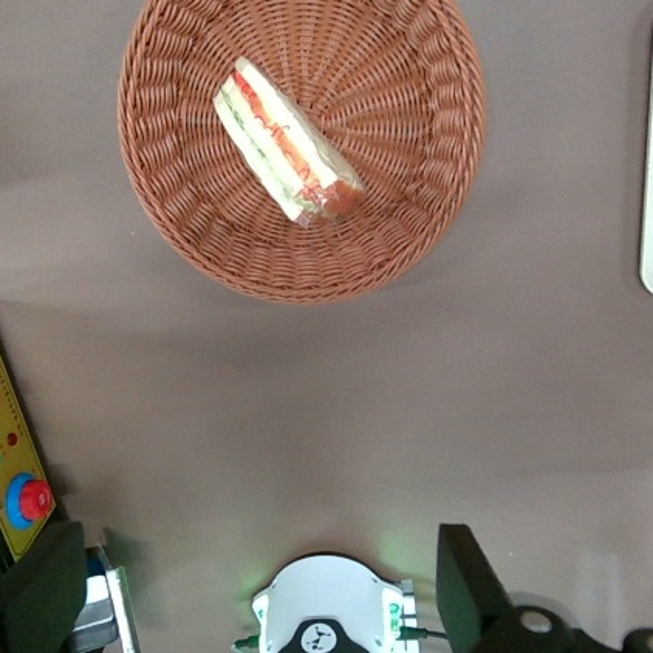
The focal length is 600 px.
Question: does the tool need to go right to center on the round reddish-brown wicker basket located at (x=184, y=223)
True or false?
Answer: false

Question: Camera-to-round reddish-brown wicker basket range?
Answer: Approximately 52.9 centimeters.

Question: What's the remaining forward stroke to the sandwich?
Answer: Something like 30.6 centimeters.

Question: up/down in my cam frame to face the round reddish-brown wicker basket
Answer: Head up to aim at the round reddish-brown wicker basket.

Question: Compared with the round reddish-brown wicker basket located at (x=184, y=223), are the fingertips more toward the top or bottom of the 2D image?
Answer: The fingertips are closer to the bottom edge than the round reddish-brown wicker basket located at (x=184, y=223).

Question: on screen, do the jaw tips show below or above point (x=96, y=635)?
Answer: The jaw tips appear above point (x=96, y=635) in the 2D image.

